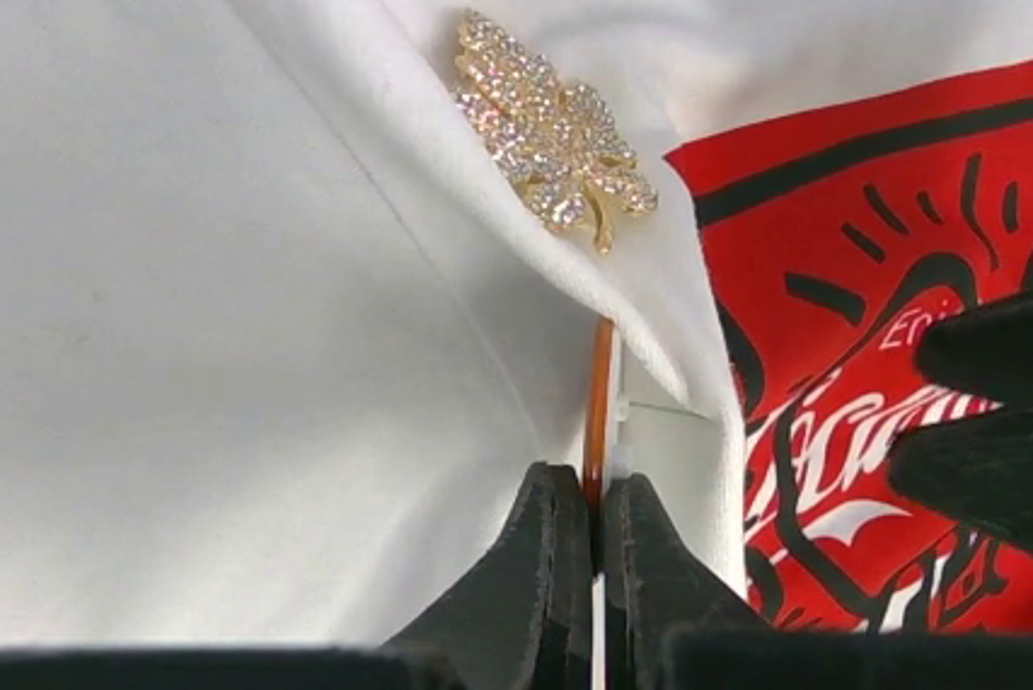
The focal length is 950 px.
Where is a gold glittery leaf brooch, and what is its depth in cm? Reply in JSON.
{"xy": [547, 153], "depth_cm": 15.5}
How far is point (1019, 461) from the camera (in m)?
0.149
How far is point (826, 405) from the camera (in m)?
0.234
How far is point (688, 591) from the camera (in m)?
0.093
